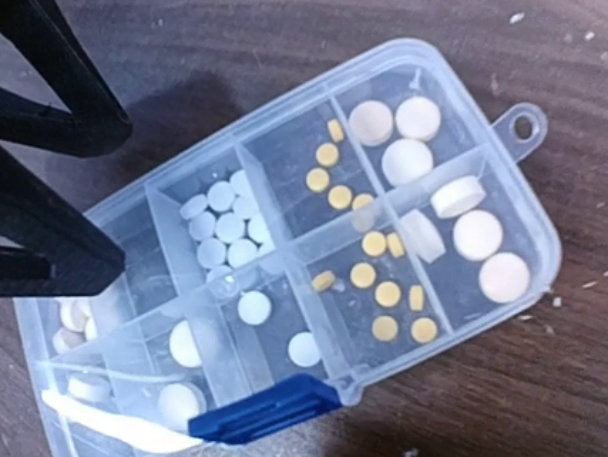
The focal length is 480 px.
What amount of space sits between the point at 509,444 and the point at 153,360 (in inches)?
3.51

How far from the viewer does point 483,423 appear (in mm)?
99

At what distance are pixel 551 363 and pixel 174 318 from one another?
9.1cm

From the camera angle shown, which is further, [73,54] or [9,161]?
[73,54]

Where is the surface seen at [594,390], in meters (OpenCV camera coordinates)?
(0.067, 0.037, 0.093)

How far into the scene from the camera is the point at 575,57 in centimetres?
11.3

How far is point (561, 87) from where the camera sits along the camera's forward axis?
112 mm

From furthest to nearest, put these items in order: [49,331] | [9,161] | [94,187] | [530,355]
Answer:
1. [94,187]
2. [49,331]
3. [530,355]
4. [9,161]

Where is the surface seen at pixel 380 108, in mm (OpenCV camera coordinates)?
(19, -29, 114)

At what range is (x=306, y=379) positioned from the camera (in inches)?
3.38

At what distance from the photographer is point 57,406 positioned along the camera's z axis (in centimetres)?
11.6

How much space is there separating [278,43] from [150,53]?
0.155 feet

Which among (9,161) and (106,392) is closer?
(9,161)

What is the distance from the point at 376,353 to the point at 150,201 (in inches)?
2.66

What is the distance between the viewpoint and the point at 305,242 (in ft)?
0.360

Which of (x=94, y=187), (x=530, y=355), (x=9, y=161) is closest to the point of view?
(x=9, y=161)

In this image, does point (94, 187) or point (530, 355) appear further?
point (94, 187)

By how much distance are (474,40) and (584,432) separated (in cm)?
10.5

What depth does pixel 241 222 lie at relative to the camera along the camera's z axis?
0.118 meters

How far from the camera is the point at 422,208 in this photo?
106 millimetres

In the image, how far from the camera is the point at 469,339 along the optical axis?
0.343 feet

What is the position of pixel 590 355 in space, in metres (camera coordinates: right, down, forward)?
(0.066, 0.029, 0.096)

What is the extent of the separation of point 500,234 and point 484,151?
0.060 ft
